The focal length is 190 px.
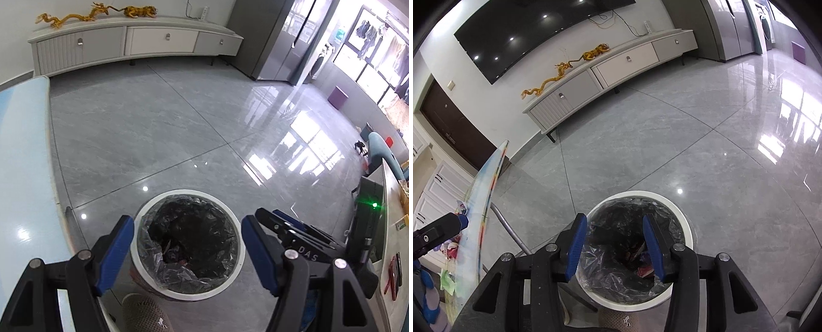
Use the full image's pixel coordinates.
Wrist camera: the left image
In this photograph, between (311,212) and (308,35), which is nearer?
(311,212)

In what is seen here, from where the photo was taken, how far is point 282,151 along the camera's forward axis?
45.93 inches

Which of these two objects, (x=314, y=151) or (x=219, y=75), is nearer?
(x=314, y=151)

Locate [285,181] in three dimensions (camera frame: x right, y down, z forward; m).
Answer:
(0.471, 0.087, 0.997)

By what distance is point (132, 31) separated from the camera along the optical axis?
3.037ft

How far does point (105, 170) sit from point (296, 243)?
722mm

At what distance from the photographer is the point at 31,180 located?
13.8 centimetres

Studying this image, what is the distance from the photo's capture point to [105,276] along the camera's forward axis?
0.062m

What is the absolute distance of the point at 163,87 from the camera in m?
1.166

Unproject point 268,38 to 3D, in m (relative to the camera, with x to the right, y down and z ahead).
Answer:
(0.645, -1.226, 1.403)

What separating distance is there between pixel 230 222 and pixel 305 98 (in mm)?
2448

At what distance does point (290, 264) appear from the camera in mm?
69

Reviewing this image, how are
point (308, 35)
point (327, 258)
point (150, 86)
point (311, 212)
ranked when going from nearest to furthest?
point (327, 258) < point (311, 212) < point (150, 86) < point (308, 35)

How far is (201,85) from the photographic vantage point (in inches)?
52.48

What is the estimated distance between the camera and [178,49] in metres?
1.290

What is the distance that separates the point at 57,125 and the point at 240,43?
1.824 m

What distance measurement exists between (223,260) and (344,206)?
4.191 feet

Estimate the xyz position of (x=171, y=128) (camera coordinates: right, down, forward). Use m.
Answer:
(-0.170, -0.194, 0.941)

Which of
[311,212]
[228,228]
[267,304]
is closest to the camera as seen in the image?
[228,228]

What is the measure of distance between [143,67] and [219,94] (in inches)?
25.33

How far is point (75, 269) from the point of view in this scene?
0.055 metres

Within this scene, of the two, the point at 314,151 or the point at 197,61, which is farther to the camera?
the point at 197,61

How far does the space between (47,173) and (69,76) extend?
1307 millimetres
